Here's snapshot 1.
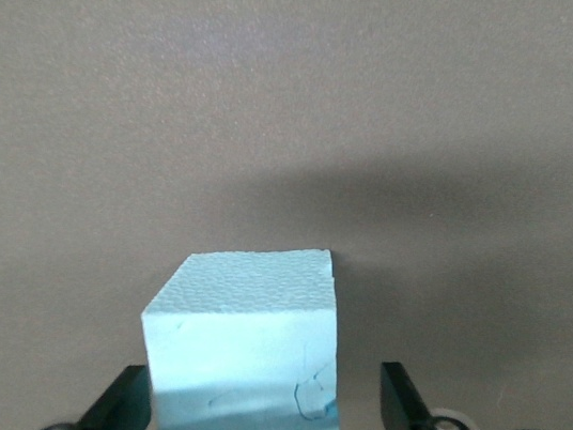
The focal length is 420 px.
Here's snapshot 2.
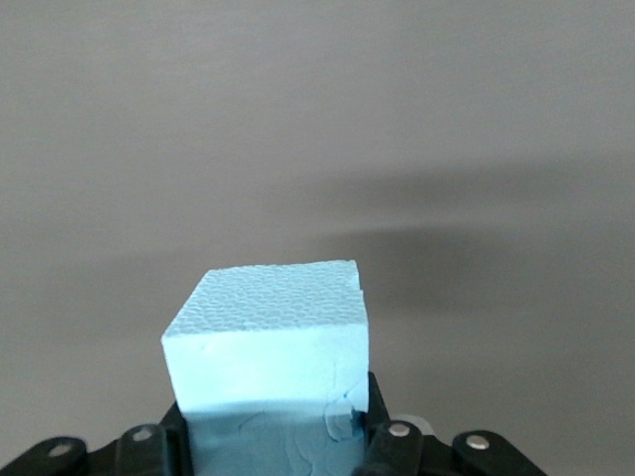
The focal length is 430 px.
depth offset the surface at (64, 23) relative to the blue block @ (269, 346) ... 7.7 inches
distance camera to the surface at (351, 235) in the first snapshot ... 6.6 inches
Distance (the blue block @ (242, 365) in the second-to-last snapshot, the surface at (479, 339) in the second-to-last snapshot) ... 4.5 inches
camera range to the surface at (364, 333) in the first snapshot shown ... 7.0 inches
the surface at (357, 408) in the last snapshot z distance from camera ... 4.8 inches
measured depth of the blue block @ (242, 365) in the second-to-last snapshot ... 4.5 inches
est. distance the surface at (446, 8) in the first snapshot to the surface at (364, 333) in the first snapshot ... 5.1 inches
